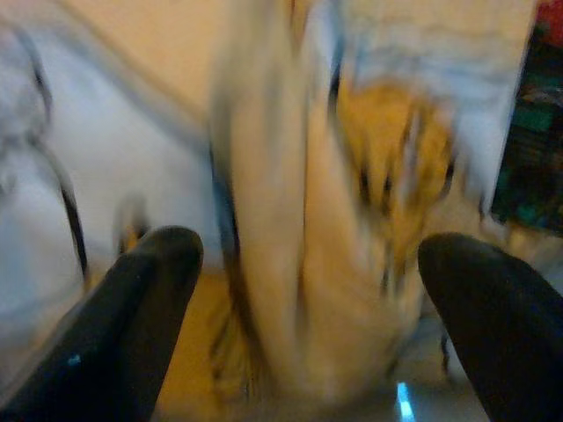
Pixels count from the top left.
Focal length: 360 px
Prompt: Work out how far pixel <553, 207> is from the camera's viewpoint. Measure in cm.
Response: 26.9

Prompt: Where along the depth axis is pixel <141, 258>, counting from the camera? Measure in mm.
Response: 77

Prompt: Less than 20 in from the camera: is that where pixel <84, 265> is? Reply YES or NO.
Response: YES.

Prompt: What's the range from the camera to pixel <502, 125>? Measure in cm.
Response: 26.3

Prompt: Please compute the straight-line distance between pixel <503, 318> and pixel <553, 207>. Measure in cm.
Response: 26.0

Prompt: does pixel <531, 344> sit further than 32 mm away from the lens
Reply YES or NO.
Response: YES.

